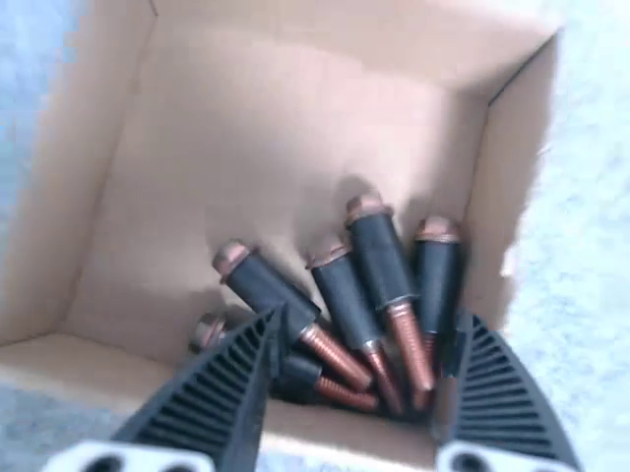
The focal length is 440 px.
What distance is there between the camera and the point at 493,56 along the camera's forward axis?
0.534 ft

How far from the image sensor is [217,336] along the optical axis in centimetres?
16.6

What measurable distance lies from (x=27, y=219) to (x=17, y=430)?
0.095 meters

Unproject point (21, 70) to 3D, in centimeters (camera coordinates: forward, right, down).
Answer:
(18.9, -13.0, -7.1)

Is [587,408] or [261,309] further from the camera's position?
[587,408]

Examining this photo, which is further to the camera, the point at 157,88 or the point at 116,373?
the point at 157,88

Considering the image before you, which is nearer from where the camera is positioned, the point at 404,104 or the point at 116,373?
the point at 116,373

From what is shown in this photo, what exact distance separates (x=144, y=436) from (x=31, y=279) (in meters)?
0.095

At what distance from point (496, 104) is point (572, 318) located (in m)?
0.097

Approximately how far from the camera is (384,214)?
172 mm

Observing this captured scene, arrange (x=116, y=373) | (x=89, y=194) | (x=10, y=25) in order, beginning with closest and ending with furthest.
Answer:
(x=116, y=373)
(x=89, y=194)
(x=10, y=25)

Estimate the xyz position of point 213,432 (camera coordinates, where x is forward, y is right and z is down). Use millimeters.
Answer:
(82, -21, 36)

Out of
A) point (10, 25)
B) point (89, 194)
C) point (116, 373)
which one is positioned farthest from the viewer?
point (10, 25)

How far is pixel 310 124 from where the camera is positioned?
0.192 meters

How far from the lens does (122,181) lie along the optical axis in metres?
0.184

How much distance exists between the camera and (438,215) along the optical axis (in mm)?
192

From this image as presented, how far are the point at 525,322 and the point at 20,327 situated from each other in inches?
7.52

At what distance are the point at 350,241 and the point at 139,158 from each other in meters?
0.095

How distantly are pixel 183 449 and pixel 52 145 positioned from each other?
0.108 metres

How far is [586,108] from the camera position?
20.2cm

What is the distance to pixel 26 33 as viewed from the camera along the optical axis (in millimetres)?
191

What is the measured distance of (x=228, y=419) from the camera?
3.40 inches

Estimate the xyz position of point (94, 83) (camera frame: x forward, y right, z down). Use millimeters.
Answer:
(152, -79, -52)
